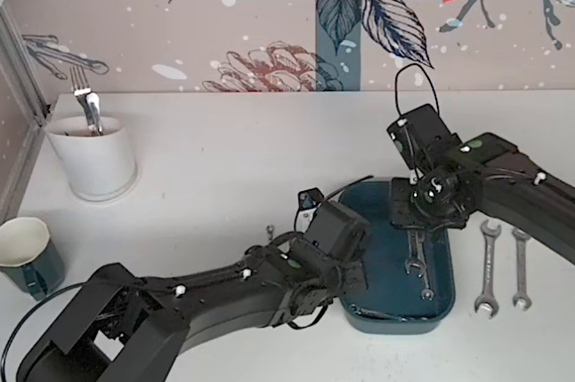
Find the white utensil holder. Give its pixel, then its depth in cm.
(100, 168), 102.9 cm
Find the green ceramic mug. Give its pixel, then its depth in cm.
(20, 244), 95.0 cm
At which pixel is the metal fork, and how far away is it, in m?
(88, 98), 1.077 m
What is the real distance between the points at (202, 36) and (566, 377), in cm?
81.9
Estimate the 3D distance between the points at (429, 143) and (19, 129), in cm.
84.4
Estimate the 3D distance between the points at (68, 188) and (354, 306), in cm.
52.7
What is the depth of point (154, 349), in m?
0.48
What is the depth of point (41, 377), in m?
0.50
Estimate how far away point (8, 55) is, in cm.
115.0
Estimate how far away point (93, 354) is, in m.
0.51
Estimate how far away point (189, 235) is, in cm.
102.9
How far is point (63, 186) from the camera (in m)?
1.10
